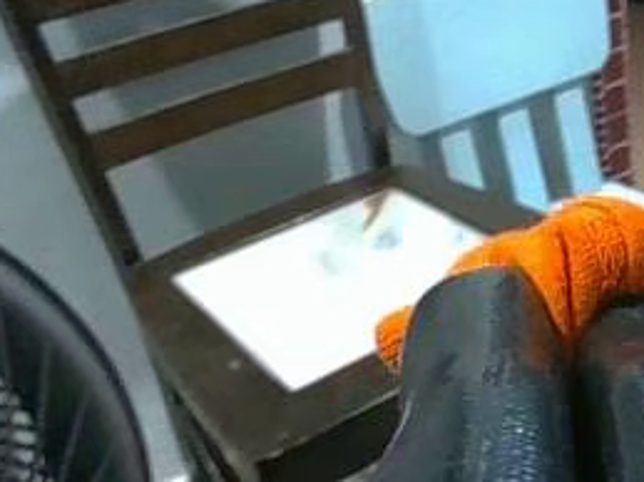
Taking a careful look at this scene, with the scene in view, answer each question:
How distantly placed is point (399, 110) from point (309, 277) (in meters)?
0.317

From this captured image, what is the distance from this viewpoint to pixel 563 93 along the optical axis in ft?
4.305

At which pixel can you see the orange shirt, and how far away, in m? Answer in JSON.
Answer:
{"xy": [615, 244], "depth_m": 0.086}

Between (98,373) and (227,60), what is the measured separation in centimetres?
79.5

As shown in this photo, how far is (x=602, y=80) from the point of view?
4.537 ft

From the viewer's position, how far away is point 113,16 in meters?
1.075

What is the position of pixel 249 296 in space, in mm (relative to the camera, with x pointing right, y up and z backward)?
(-67, -53, -986)

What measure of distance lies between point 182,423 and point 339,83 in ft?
1.417

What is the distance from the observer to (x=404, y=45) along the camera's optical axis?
120.7cm

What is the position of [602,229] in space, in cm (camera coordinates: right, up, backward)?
(2.5, 0.1, -8.6)

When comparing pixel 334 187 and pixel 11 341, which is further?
pixel 334 187

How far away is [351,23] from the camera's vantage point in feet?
3.776

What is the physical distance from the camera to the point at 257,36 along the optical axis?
1.108 metres

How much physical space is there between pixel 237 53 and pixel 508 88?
1.160 ft

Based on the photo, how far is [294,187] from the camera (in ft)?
4.033

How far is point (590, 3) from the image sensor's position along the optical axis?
128.5 centimetres

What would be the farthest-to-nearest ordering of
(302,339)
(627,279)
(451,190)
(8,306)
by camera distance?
(451,190), (302,339), (8,306), (627,279)
